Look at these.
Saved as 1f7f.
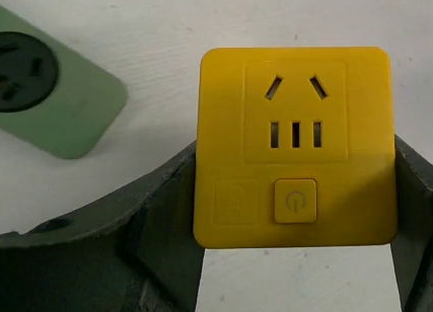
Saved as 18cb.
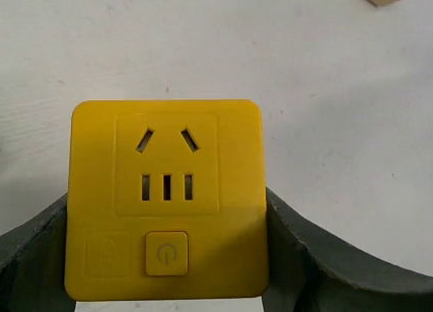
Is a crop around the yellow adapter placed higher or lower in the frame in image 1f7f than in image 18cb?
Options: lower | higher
higher
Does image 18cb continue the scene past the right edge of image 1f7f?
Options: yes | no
yes
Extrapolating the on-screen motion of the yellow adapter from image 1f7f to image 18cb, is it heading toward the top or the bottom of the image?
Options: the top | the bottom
the bottom
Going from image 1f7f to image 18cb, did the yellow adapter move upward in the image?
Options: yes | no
no
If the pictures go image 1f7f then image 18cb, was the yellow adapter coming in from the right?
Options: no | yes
yes
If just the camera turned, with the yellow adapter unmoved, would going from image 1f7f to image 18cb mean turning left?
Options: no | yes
no
